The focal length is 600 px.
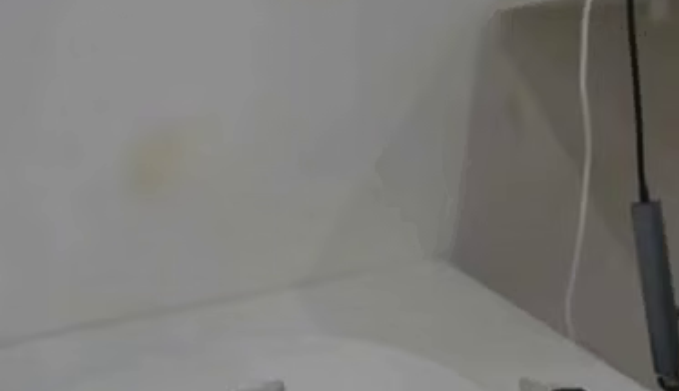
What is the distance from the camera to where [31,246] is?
1.770 ft

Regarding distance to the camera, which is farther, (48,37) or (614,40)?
(614,40)

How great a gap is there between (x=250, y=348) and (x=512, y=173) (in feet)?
1.184

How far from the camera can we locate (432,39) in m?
0.613

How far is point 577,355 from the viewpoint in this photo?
407mm

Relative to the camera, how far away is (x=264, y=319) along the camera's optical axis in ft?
1.741

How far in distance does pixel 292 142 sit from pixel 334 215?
8.4 centimetres

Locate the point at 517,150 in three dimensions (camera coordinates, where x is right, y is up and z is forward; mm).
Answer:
(196, 49, 656)

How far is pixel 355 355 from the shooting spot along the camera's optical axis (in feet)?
1.298

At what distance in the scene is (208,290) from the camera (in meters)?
0.584

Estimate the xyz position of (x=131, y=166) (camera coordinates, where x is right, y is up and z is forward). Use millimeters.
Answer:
(-185, 25, 553)

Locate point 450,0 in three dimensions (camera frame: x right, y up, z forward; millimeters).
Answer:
(112, 192, 613)

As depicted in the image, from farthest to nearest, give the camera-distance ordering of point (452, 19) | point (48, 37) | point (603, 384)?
point (452, 19) → point (48, 37) → point (603, 384)

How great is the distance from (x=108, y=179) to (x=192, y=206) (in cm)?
7.5

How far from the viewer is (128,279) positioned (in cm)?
56.4

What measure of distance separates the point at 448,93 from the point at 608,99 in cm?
19.3

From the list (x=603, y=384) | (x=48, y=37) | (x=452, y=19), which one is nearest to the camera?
(x=603, y=384)

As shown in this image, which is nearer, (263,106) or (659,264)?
(659,264)

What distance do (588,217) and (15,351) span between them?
0.609 meters

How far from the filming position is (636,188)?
0.690m

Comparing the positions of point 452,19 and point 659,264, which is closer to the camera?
point 659,264

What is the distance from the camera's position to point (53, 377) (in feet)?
1.520

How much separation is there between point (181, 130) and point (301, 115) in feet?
0.366
